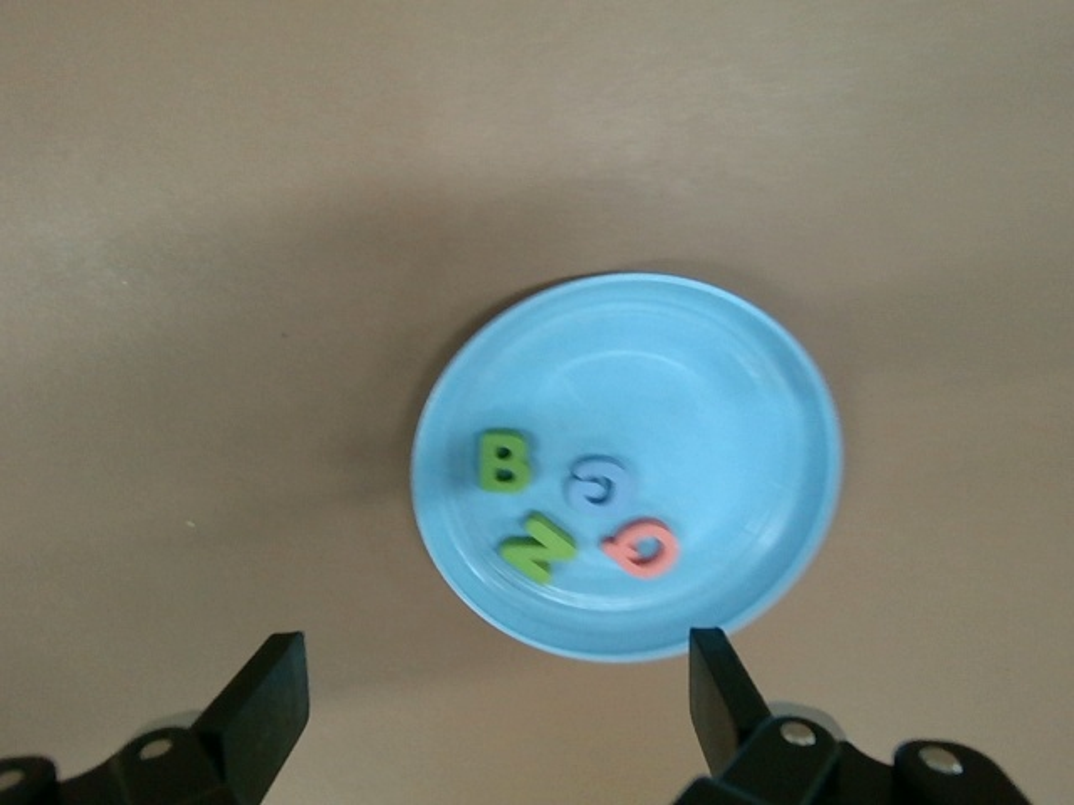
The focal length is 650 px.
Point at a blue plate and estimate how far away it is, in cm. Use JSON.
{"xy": [655, 378], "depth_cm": 30.4}
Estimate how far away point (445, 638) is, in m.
0.355
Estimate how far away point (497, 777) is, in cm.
38.6
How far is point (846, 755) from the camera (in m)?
0.102
